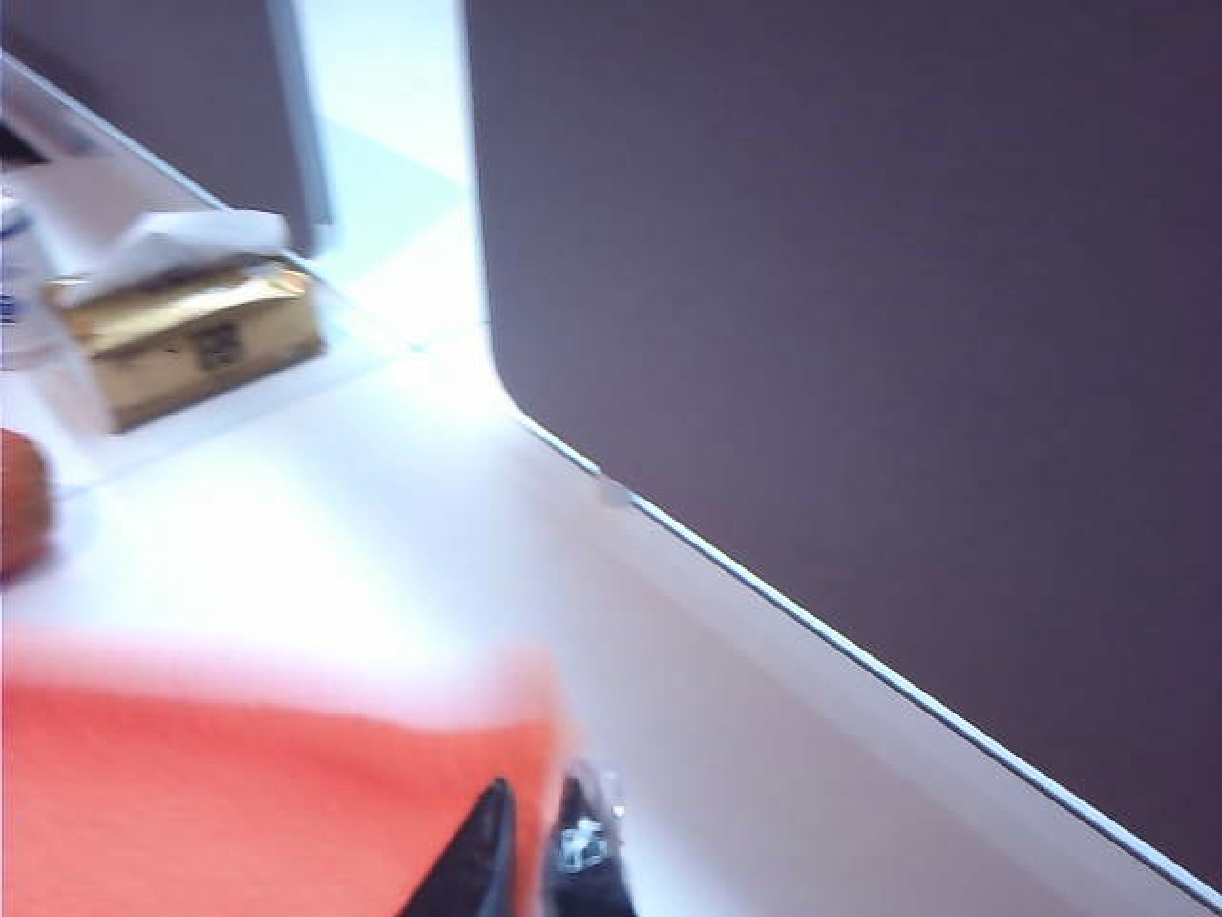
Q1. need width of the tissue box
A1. 68 millimetres

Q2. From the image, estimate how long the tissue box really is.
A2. 133 millimetres

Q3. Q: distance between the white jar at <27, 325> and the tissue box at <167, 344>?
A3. 128 millimetres

